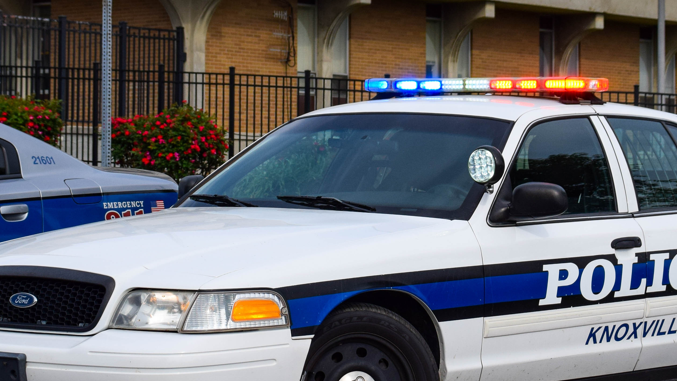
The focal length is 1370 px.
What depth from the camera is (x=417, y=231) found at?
5.76 metres

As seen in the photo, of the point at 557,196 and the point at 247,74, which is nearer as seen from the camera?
the point at 557,196

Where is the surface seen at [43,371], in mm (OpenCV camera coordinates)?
(-1092, 670, 5137)

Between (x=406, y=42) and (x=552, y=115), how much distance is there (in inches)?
934

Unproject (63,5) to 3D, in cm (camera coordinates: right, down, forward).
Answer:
(-566, -380, 2857)

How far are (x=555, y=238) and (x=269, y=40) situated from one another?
72.5 ft

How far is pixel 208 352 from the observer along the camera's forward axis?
5.01 m

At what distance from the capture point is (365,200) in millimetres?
6159

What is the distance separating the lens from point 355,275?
541 cm

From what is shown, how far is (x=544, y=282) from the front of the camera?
6.11 m

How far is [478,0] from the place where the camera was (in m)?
29.5

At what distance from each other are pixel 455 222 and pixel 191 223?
1.14m

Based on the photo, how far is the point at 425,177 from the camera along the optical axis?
6.21 m

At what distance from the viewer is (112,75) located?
2262 centimetres

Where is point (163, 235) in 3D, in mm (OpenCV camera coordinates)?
(-716, 182, 5647)

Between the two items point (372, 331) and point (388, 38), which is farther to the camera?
point (388, 38)

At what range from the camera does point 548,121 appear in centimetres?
659

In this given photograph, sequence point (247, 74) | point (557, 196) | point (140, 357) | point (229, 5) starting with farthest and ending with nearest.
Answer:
1. point (229, 5)
2. point (247, 74)
3. point (557, 196)
4. point (140, 357)

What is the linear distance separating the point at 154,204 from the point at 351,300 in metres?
2.83

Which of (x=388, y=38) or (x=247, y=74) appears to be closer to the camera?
(x=247, y=74)

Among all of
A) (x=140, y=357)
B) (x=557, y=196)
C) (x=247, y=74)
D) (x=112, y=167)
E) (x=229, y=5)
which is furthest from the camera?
(x=229, y=5)

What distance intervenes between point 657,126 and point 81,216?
3189 mm

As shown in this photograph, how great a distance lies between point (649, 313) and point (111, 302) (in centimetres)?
277
